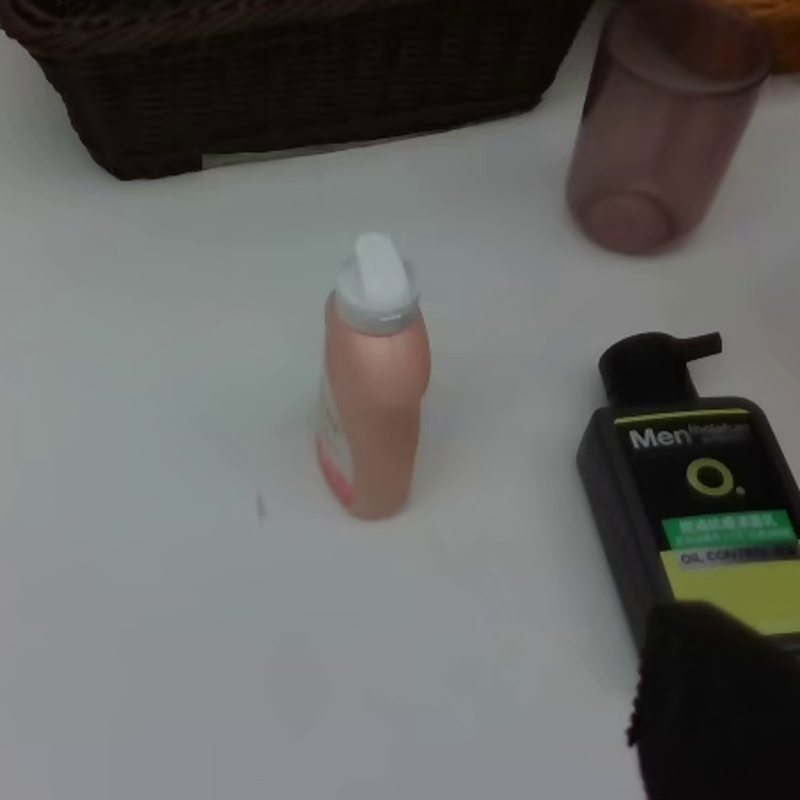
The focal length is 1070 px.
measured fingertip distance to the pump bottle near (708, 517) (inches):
11.4
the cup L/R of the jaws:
right
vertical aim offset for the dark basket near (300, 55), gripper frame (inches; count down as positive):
-0.8
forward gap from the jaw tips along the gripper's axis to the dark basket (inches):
15.8
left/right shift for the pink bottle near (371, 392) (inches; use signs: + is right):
1.4
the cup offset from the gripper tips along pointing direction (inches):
13.2
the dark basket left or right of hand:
right
